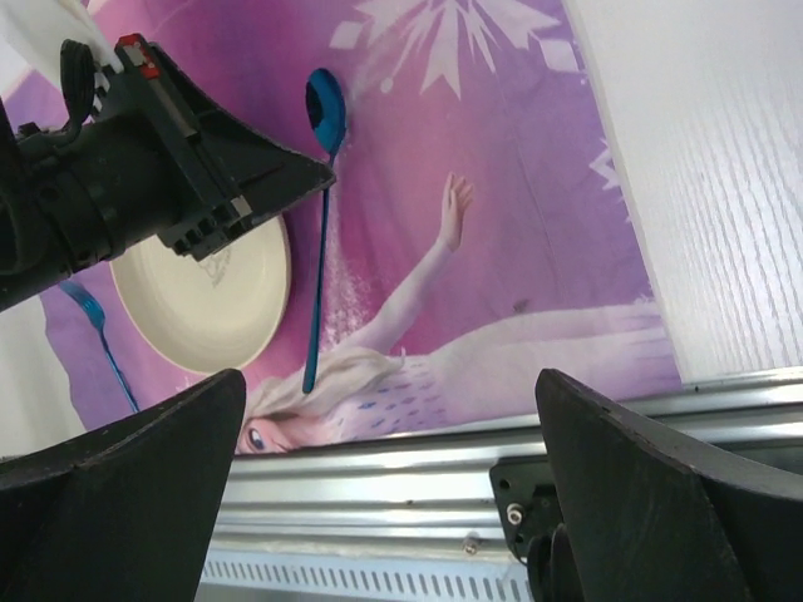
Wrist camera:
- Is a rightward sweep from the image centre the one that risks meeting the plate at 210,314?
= no
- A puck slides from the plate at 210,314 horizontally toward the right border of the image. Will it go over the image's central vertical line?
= yes
